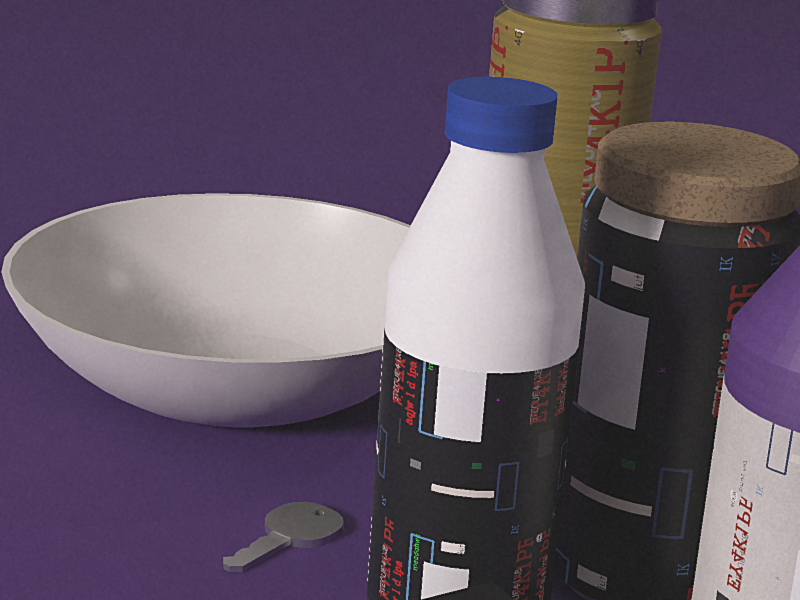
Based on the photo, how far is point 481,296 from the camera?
1.557 feet

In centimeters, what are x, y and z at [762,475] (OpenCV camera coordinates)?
(10.0, 4.8, 48.4)

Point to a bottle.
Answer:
[478,361]

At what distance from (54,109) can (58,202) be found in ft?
0.58

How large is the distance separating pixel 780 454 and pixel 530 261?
0.282 ft

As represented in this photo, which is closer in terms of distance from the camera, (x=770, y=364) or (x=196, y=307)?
(x=770, y=364)

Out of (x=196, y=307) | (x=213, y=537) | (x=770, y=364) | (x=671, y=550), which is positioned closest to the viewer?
(x=770, y=364)

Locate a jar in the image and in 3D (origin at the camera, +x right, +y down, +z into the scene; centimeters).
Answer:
(662,342), at (7.9, 1.3, 52.9)

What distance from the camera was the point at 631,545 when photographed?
555 millimetres

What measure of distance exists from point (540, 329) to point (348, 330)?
0.916 ft

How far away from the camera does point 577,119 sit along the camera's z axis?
2.528ft

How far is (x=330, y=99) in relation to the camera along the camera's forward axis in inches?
44.70

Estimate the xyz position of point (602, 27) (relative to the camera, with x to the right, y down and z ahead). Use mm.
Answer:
(88, -118, 761)

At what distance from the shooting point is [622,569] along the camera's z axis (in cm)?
55.9

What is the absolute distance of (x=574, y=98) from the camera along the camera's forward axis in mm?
767

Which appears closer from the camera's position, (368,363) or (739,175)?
(739,175)

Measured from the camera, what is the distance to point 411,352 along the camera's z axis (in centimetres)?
48.8

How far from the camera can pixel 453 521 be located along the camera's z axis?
498mm

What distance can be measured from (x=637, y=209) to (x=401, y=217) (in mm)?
409
